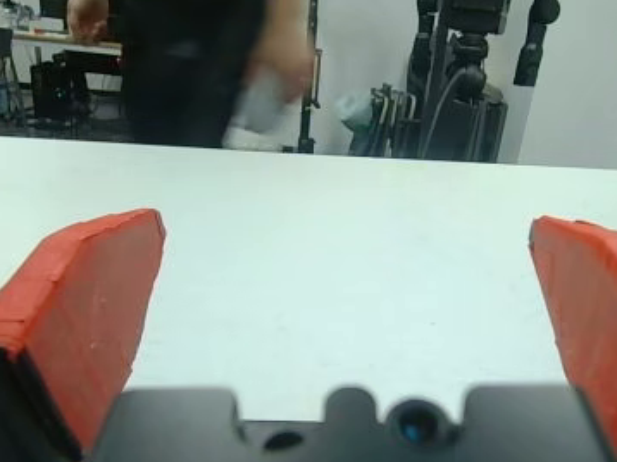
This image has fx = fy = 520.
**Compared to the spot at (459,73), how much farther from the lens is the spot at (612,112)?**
0.69 meters

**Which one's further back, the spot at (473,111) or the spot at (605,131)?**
The spot at (605,131)

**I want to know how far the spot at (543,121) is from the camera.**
1.91 meters

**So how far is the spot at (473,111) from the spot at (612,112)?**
0.96 meters

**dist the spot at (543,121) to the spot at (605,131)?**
0.26 meters

